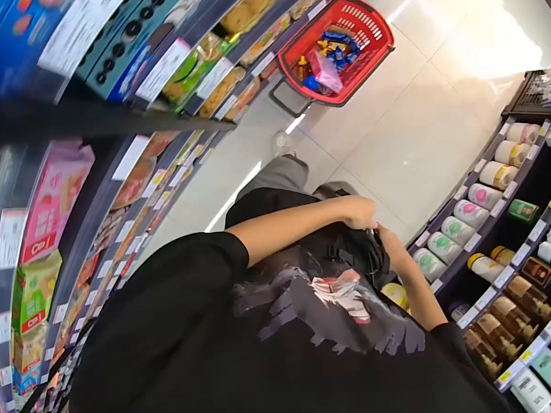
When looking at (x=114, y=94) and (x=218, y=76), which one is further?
(x=218, y=76)

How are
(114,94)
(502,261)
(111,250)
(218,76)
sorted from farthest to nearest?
(502,261) → (111,250) → (218,76) → (114,94)

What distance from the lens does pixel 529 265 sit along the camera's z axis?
2.373 feet

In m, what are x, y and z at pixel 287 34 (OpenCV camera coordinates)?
(0.032, -0.560, 0.810)

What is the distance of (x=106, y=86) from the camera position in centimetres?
28.8

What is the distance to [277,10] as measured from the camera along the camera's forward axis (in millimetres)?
528

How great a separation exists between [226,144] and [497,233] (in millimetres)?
1403

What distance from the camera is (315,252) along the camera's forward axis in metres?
0.465

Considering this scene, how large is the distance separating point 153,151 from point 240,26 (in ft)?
1.121

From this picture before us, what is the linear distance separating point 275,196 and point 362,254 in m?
0.213

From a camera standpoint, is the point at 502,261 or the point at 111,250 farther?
the point at 502,261

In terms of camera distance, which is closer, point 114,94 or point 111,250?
point 114,94

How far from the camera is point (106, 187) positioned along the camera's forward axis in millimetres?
474

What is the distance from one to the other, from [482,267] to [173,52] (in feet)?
4.150

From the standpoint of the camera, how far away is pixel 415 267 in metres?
0.509

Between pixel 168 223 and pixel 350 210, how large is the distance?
4.015ft

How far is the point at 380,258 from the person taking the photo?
1.648 feet

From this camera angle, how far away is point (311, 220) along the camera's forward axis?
0.455 m

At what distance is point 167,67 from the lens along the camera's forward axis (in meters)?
0.350

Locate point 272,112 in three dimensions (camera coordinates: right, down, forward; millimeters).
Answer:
(-19, -506, 1481)

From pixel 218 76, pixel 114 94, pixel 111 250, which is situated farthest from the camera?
pixel 111 250

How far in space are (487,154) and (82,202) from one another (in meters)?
1.771

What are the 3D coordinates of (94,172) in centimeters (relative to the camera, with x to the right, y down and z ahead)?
(-35.0, -6.4, 46.8)
